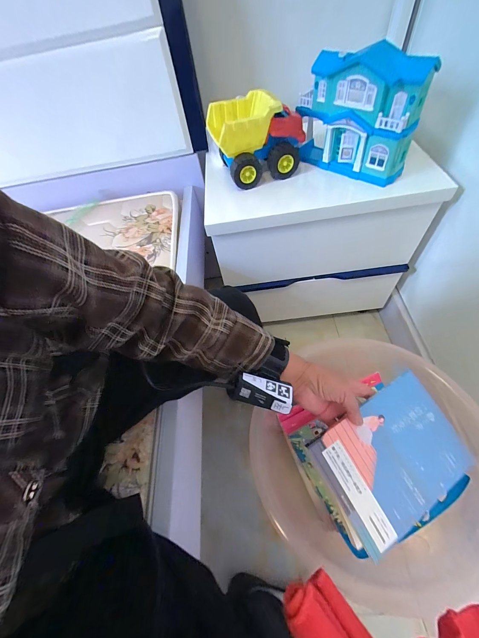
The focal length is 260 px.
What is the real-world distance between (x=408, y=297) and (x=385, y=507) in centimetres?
63.7

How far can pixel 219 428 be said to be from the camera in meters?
0.763

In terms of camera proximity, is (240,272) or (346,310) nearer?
(240,272)

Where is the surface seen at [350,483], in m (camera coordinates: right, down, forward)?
(0.138, 0.206, 0.320)

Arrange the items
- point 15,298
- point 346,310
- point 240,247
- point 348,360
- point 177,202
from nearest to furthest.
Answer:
1. point 15,298
2. point 348,360
3. point 240,247
4. point 177,202
5. point 346,310

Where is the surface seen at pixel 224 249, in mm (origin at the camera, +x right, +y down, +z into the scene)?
(-34, -161, 598)

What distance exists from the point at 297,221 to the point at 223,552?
0.781 m

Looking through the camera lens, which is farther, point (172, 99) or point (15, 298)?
point (172, 99)

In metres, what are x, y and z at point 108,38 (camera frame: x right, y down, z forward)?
(-0.298, -0.638, 0.583)

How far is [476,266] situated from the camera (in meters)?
0.657

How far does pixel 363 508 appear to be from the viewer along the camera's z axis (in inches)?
12.27

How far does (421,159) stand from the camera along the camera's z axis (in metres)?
0.563

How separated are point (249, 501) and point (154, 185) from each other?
0.935 metres

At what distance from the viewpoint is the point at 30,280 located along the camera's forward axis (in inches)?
6.40

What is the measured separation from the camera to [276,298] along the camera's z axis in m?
0.767

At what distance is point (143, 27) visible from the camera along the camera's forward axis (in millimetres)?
553

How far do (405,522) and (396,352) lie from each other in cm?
26.0

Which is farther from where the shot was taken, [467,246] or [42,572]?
[467,246]

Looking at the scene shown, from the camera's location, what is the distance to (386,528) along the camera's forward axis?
307mm

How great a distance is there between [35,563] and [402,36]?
1.213 metres

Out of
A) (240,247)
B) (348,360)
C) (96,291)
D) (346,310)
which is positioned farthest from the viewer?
(346,310)

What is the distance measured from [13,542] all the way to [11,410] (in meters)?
0.085

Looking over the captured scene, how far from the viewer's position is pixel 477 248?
2.099ft
